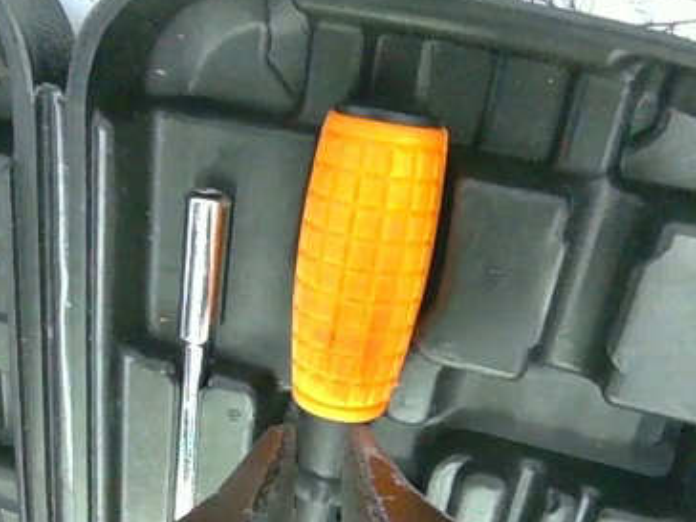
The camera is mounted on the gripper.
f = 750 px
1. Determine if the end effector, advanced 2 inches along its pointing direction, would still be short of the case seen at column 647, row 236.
nope
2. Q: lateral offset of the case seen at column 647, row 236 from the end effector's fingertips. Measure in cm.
6.3 centimeters to the right
